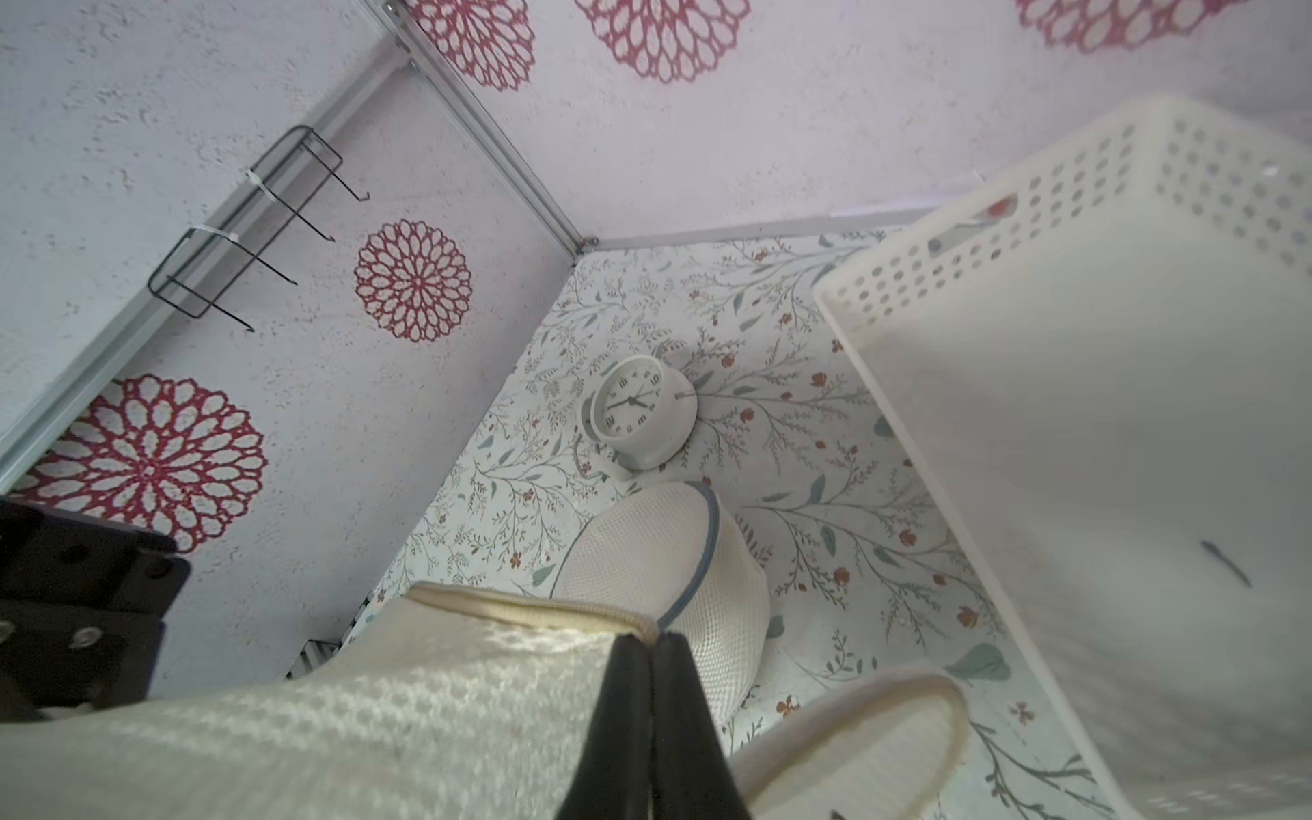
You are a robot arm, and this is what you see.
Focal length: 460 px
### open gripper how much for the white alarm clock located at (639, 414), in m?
It's about 0.11 metres across.

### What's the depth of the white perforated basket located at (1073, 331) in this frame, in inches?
13 inches.

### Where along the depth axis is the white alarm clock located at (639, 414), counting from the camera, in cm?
48 centimetres or so.

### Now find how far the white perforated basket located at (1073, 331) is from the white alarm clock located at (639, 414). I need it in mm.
The distance is about 358 millimetres.

